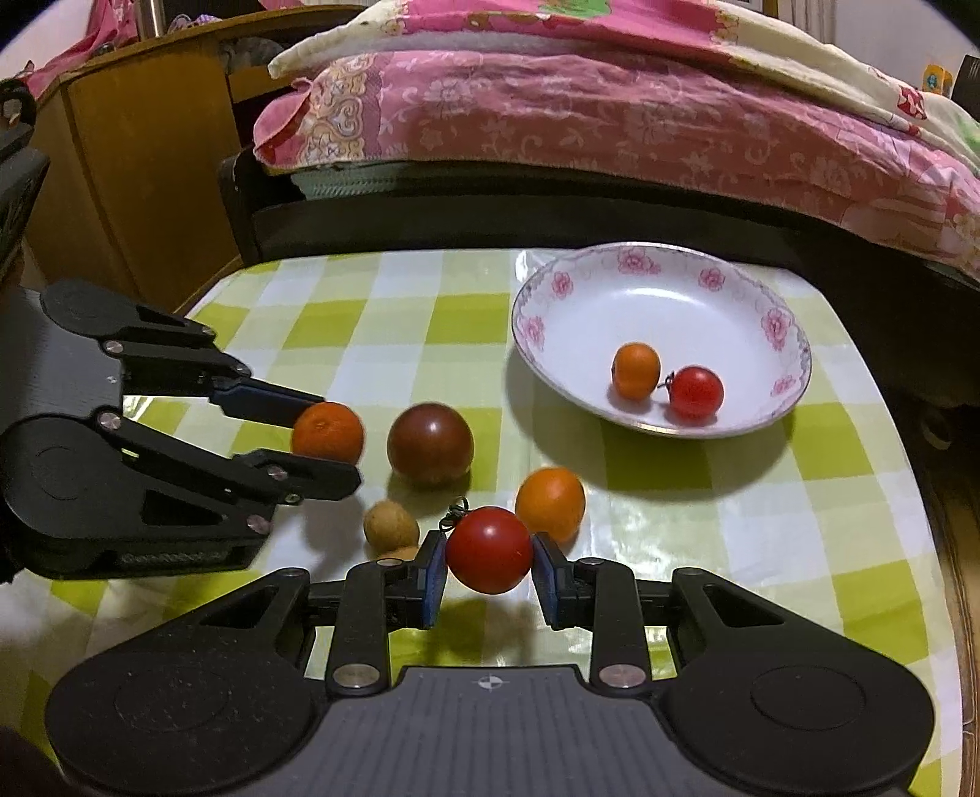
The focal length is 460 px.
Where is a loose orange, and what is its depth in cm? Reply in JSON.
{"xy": [550, 499], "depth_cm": 18.9}
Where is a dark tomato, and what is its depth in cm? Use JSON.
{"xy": [430, 442], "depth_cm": 20.4}
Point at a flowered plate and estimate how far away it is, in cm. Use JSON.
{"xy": [789, 331], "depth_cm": 23.5}
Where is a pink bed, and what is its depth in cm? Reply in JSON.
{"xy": [613, 110], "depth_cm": 27.6}
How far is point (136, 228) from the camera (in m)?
0.532
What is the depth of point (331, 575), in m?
0.196
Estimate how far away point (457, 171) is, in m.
0.350
